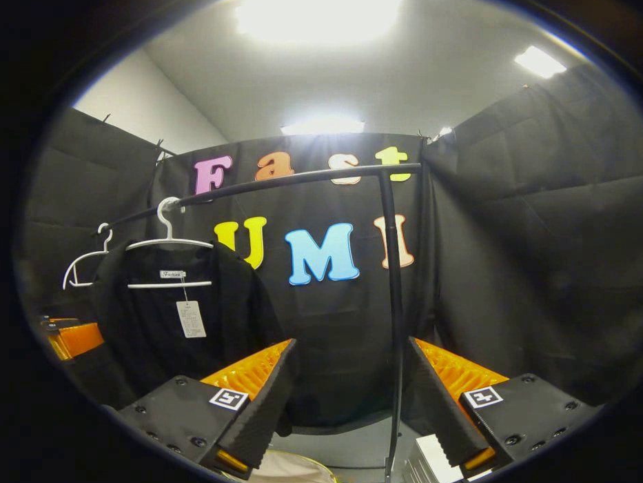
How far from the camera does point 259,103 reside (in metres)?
2.168

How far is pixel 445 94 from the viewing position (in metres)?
1.740

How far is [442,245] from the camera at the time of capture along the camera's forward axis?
37.86 inches

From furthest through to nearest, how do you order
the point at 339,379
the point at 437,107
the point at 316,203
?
the point at 437,107, the point at 316,203, the point at 339,379

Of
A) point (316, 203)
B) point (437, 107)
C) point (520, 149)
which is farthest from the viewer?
point (437, 107)

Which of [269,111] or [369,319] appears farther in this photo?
[269,111]

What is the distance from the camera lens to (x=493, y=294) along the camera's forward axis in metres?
0.630

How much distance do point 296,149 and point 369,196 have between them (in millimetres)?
581

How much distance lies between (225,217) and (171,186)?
527 millimetres

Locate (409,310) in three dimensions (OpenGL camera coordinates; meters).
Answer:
(0.422, -0.383, -0.973)

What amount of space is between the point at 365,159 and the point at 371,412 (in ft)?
5.607

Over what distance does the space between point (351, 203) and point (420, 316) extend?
745mm

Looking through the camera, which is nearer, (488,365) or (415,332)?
(488,365)

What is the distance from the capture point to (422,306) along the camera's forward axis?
38.17 inches

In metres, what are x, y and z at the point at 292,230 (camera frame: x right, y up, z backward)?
(-0.146, 0.061, -1.097)

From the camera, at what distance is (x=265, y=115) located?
2.435m

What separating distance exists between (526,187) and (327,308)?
102.3 cm

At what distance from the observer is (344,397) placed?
84.9cm

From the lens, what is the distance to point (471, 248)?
78.9cm

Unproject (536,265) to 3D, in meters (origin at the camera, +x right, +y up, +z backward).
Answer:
(0.710, -0.084, -0.469)

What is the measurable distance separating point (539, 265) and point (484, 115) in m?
0.880

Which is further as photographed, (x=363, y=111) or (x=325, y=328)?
(x=363, y=111)

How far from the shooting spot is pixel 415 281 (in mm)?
1002
